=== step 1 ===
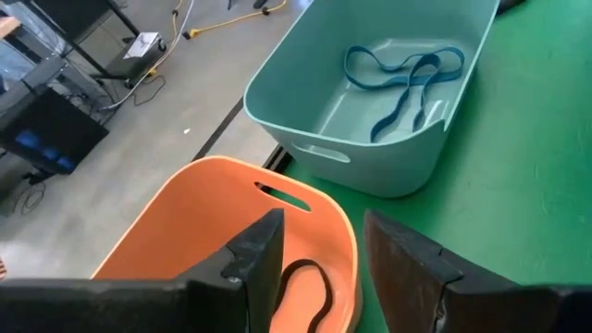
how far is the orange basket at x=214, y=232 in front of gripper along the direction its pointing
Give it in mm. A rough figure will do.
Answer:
Approx. 173 millimetres
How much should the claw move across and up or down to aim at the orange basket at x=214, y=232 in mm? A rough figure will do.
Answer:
99 millimetres to the left / 113 millimetres down
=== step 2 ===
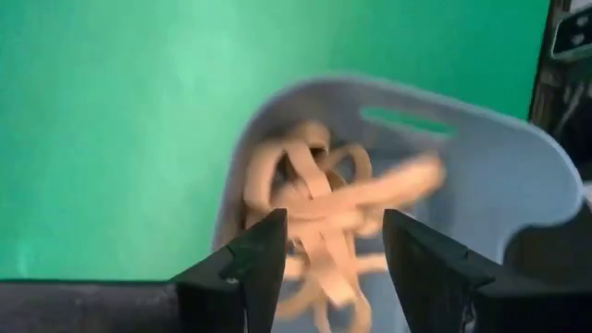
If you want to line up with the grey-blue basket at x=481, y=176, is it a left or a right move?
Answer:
Right
